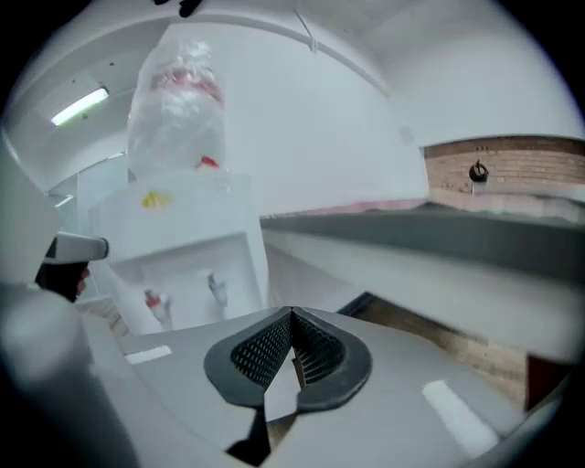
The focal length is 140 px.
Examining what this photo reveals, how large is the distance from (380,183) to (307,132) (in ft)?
2.314

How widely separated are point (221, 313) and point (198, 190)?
0.714ft

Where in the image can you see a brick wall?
(522,170)

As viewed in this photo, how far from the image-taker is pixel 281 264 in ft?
1.830

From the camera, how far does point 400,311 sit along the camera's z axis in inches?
28.92

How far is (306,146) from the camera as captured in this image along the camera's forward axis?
58.8 centimetres

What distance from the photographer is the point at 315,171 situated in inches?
24.61

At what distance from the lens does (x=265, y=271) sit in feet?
0.769

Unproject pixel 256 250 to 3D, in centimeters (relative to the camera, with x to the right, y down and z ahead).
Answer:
(-6.0, 2.5, 22.0)

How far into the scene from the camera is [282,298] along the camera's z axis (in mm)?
577

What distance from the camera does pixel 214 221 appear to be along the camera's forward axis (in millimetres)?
180

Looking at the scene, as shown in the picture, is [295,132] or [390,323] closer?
[295,132]

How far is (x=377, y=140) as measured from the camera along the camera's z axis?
0.889m

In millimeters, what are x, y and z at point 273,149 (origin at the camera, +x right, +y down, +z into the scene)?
(-80, -356, 515)

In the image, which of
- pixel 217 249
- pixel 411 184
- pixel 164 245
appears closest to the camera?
pixel 164 245

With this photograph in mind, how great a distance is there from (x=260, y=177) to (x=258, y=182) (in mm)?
22

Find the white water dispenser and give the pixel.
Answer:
(186,242)

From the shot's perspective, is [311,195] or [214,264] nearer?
[214,264]

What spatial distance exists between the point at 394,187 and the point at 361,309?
107.1 cm
